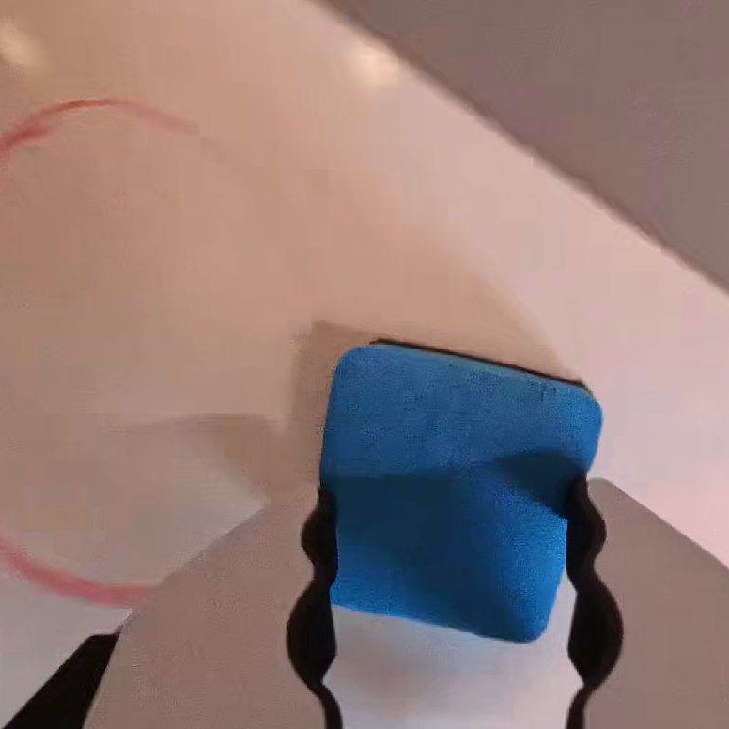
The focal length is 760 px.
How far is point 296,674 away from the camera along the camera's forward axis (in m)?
0.082

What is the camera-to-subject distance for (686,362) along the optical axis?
0.482ft

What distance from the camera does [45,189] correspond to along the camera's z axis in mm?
166

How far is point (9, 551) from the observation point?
175 mm

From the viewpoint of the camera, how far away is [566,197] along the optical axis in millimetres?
149

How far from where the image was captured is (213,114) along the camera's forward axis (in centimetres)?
15.9

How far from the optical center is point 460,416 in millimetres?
137

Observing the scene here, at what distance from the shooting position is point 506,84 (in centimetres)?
15.0
